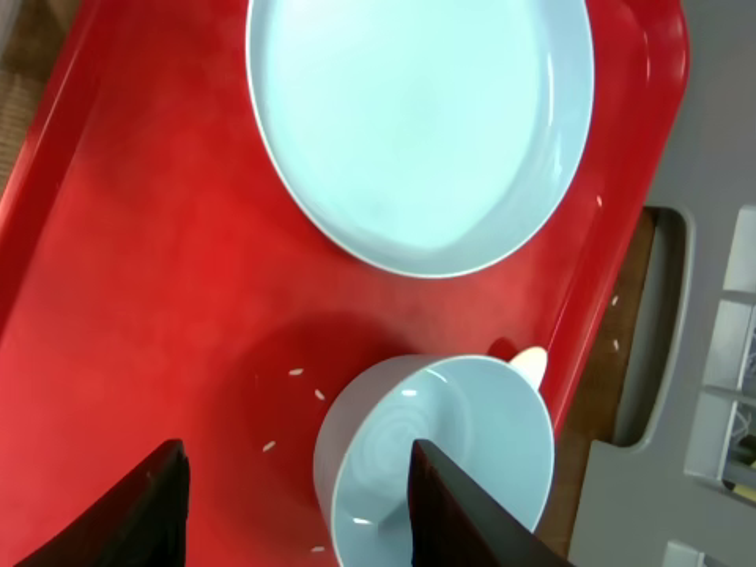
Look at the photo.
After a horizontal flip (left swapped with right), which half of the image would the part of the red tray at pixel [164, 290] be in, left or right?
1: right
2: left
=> 1
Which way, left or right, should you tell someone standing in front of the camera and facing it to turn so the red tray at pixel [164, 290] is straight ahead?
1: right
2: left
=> 1
